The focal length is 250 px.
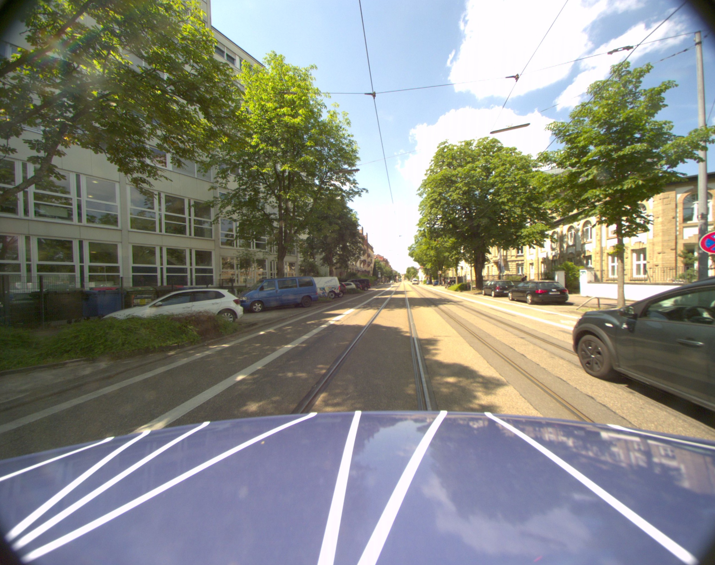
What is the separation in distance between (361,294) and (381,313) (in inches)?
726

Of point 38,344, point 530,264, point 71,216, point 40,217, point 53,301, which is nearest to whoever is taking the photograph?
point 38,344

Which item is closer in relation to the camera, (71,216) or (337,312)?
(337,312)

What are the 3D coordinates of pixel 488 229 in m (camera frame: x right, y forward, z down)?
(12.53, 24.15, -5.06)

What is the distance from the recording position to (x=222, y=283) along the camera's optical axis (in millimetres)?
19707

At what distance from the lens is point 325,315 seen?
12.5m

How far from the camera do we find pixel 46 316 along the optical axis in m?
8.97

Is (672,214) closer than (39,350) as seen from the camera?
No

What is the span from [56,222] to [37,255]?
6.58ft

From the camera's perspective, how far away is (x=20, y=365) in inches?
196

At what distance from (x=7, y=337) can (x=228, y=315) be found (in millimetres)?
4748

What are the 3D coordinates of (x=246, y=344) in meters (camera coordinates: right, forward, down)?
(-3.12, 7.13, 1.76)

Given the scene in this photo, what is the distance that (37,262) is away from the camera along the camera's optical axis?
13.2m

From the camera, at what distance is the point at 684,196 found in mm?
17382

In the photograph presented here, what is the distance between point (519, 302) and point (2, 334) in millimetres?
22052

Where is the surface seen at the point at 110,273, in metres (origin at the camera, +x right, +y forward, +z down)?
(-15.57, 15.98, -0.56)

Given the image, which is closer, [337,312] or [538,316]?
[538,316]

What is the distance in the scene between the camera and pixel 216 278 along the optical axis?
2017cm

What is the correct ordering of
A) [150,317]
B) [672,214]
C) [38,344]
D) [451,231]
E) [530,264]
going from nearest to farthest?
[38,344]
[150,317]
[672,214]
[451,231]
[530,264]

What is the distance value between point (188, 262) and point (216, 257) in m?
1.97

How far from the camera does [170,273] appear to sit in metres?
17.7

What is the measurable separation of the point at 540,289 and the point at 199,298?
54.6ft

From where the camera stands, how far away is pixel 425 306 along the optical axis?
15.4 meters
